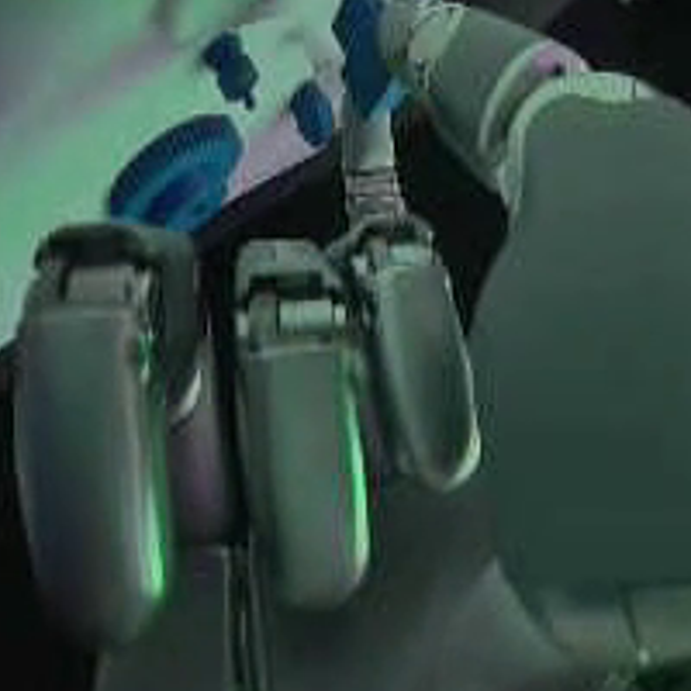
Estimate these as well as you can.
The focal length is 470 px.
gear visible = Yep
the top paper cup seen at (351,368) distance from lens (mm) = Not in frame
